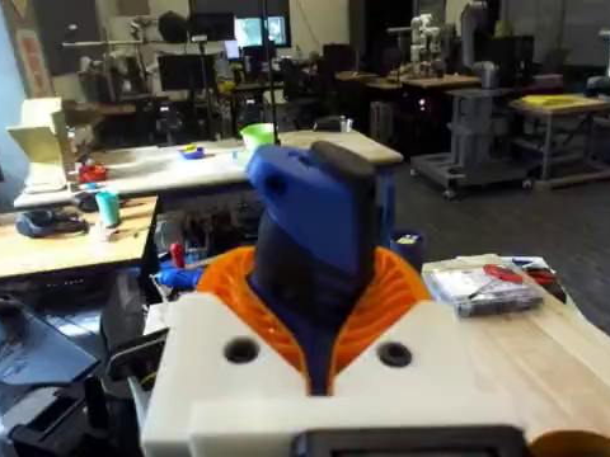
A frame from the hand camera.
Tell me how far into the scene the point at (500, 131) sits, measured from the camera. 4311 mm
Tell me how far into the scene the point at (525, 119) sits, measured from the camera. 4298 mm
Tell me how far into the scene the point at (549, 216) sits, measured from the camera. 3323 mm
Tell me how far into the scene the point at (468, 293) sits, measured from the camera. 855 mm
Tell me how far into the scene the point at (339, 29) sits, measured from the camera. 5946 mm
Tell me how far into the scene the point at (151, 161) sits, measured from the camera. 2485 mm
